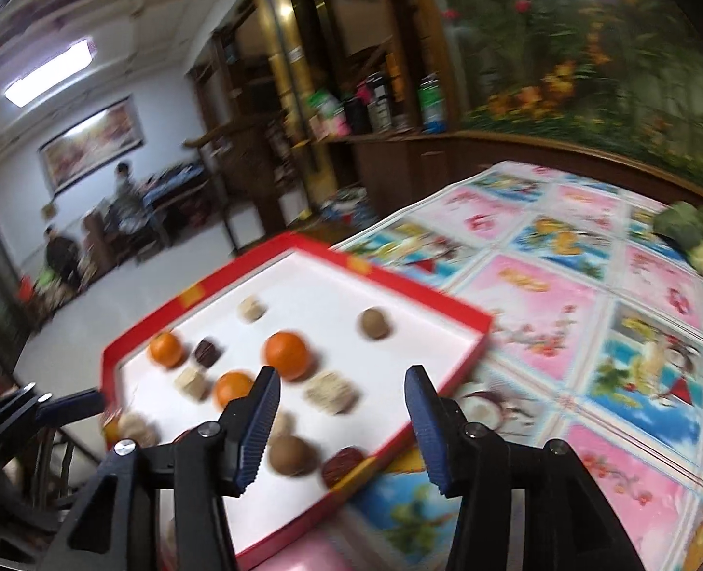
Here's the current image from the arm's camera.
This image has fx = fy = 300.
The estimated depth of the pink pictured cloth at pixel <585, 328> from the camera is 190 millimeters.
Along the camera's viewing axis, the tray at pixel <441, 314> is 221 millimeters out.
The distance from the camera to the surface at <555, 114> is 878 millimeters.
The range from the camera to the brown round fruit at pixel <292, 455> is 133 millimeters.
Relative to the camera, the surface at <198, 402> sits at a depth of 191 millimeters.
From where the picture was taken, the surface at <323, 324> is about 244 millimeters away.
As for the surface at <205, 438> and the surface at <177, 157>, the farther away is the surface at <177, 157>.
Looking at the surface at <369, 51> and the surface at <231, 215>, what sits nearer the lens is the surface at <369, 51>.
